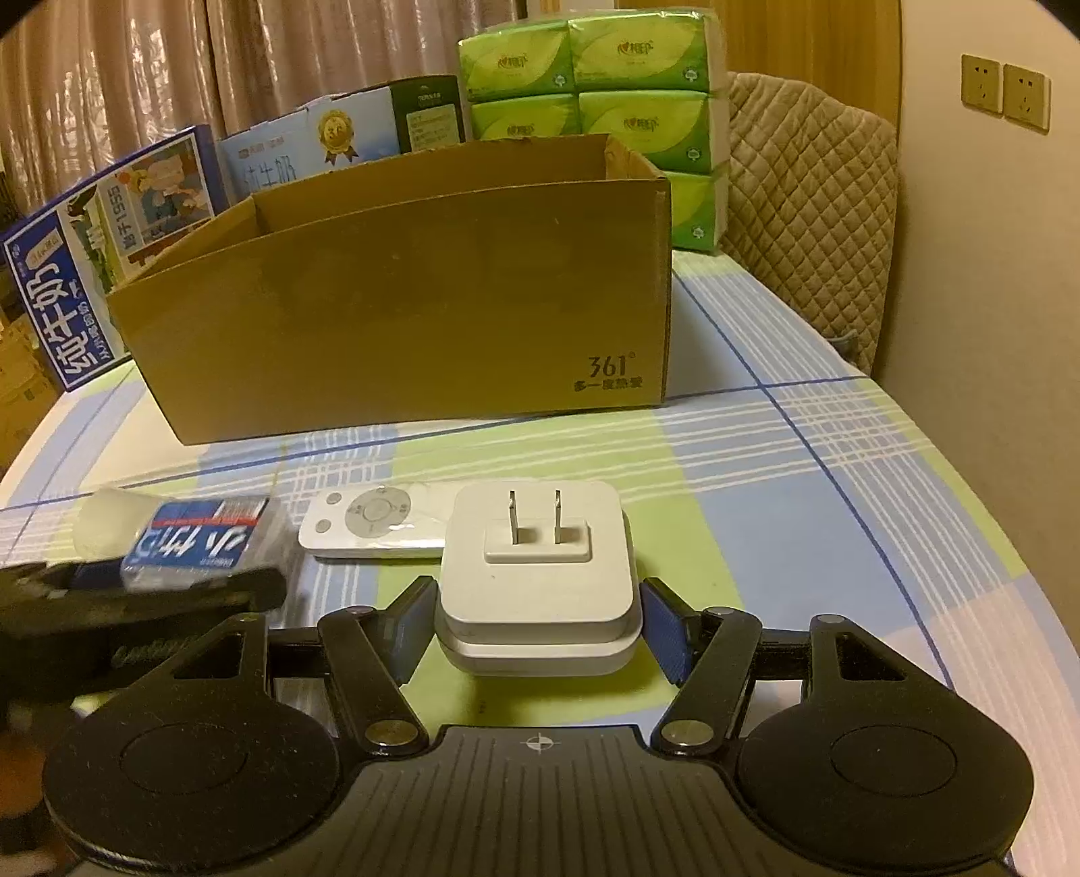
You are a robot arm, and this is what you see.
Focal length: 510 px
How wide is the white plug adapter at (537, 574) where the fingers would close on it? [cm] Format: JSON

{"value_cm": 5.0}

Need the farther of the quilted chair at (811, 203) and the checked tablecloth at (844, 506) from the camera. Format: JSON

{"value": "quilted chair"}

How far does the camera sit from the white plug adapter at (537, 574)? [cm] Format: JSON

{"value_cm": 12.6}

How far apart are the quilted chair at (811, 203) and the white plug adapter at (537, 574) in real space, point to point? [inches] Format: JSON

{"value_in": 27.8}

